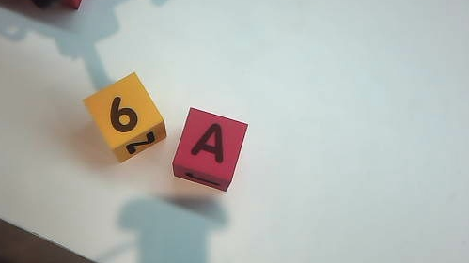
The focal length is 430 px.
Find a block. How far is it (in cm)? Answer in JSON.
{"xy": [211, 140], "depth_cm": 34.9}
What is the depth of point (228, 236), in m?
0.383
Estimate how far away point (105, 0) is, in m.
0.431
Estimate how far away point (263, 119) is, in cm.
40.8
